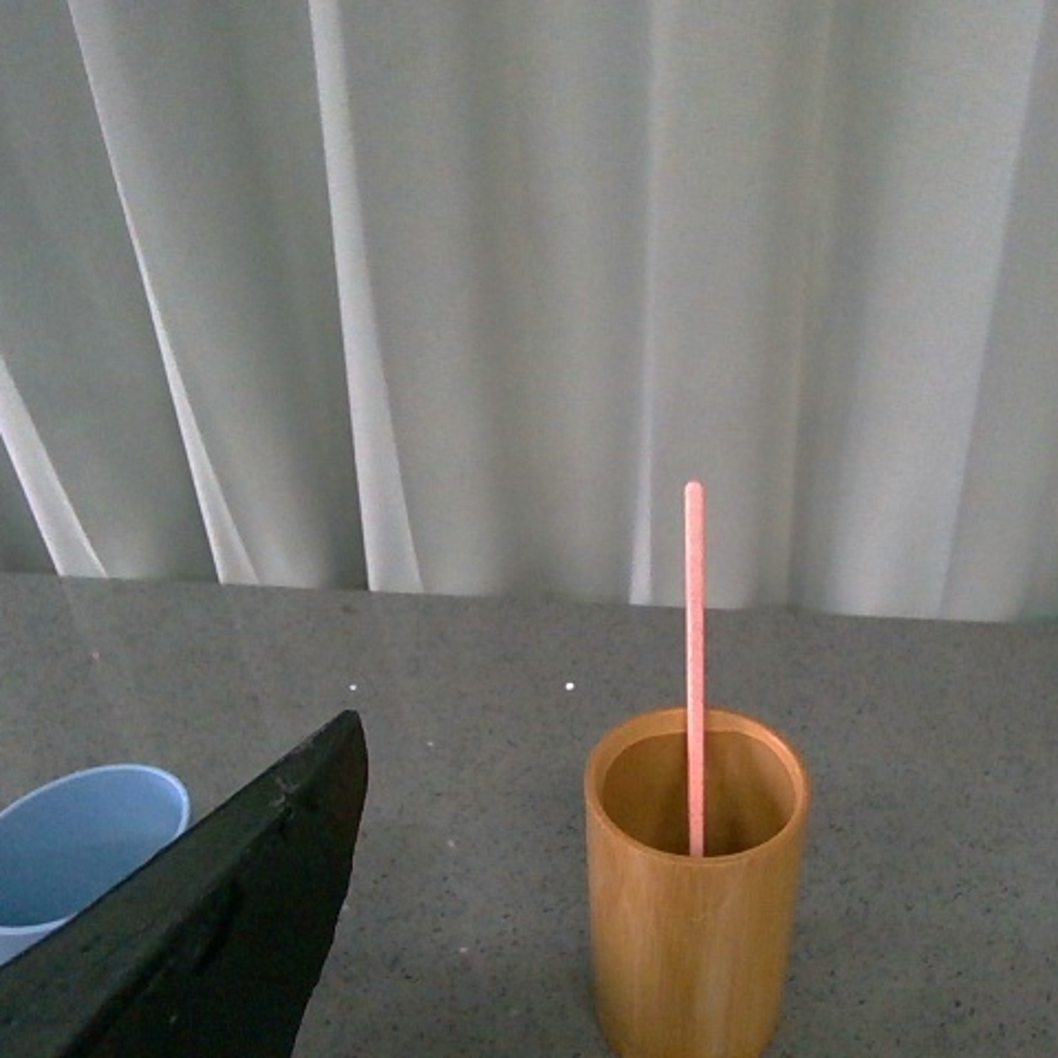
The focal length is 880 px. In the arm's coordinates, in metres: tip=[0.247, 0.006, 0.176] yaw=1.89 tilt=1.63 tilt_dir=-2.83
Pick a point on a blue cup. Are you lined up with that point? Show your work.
Blue cup: at (76, 836)
Where the gripper would land, going straight down: below the image
Error right in the image ≈ -0.242 m
Error up in the image ≈ 0.183 m
Image right, in the arm's axes = (cos(yaw), sin(yaw)) = (cos(1.89), sin(1.89)) = (-0.314, 0.949)
Image up, in the arm's axes = (-sin(yaw), cos(yaw)) = (-0.949, -0.314)
Move = error right × image right + error up × image up = -0.242 × (-0.314, 0.949) + 0.183 × (-0.949, -0.314) = (-0.098, -0.287) m
Goal = tip + move = (0.247, 0.006) + (-0.098, -0.287) = (0.149, -0.281) m
Length of the move = √((-0.098)² + (-0.287)²) = 0.303 m
Lined up (within 0.02 m)? 0.303 ≥ 0.02, so no
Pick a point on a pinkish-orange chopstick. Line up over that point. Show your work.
Pinkish-orange chopstick: at (697, 726)
Where the gripper would land, going straight down: below the image
Error right in the image ≈ 0.011 m
Error up in the image ≈ 0.193 m
Image right, in the arm's axes = (cos(yaw), sin(yaw)) = (cos(1.89), sin(1.89)) = (-0.314, 0.949)
Image up, in the arm's axes = (-sin(yaw), cos(yaw)) = (-0.949, -0.314)
Move = error right × image right + error up × image up = 0.011 × (-0.314, 0.949) + 0.193 × (-0.949, -0.314) = (-0.187, -0.050) m
Goal = tip + move = (0.247, 0.006) + (-0.187, -0.050) = (0.060, -0.044) m
Length of the move = √((-0.187)² + (-0.050)²) = 0.194 m
Lined up before the move (within 0.02 m)? 0.194 ≥ 0.02, so no
